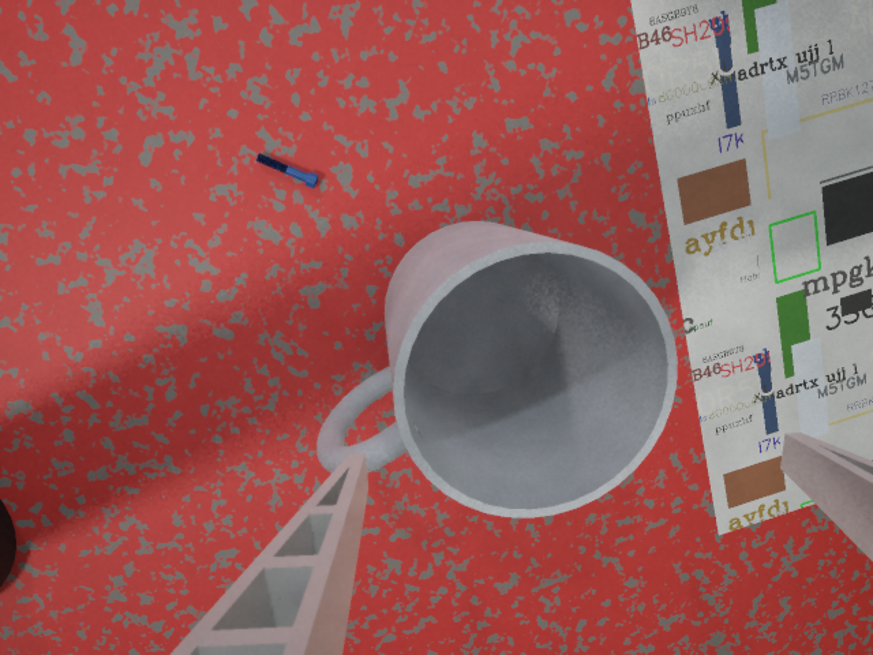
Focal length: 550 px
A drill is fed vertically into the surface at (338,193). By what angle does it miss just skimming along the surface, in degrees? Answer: 90
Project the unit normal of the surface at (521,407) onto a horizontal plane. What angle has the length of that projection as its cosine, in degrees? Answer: 0
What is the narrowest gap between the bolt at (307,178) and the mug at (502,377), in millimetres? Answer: 49
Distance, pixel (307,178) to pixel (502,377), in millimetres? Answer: 127
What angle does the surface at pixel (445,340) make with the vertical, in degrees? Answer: 90
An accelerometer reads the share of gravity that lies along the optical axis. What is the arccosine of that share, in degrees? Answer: 16
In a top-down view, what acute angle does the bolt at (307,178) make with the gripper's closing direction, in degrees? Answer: 26
